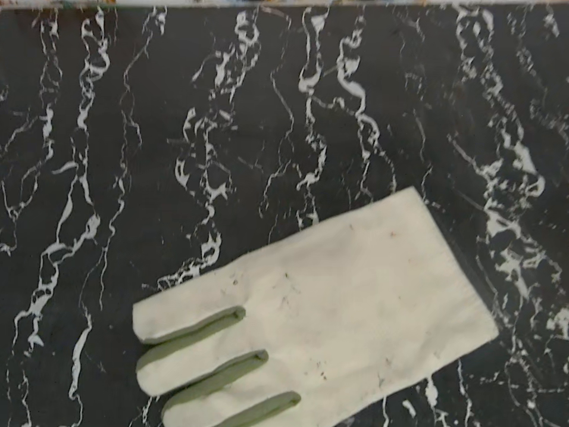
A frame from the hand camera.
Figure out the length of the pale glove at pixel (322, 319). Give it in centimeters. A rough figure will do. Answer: 24 cm.
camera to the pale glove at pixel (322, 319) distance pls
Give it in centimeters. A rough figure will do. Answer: 30 cm.
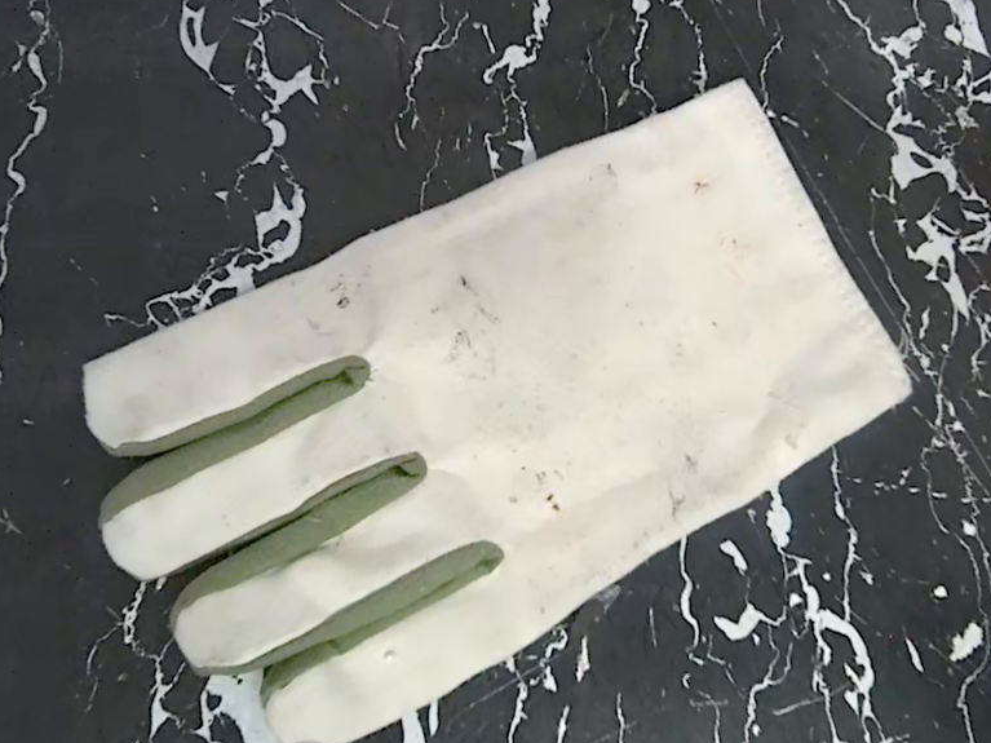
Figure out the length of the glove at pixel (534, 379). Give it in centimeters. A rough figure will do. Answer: 25 cm.
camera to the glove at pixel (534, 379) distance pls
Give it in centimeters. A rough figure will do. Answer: 29 cm.
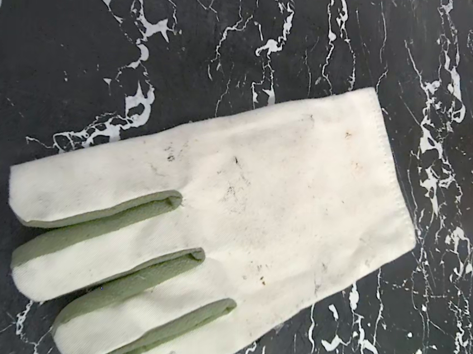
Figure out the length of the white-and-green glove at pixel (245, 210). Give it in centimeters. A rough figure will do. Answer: 26 cm.
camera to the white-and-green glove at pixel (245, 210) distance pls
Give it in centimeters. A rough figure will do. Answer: 24 cm.
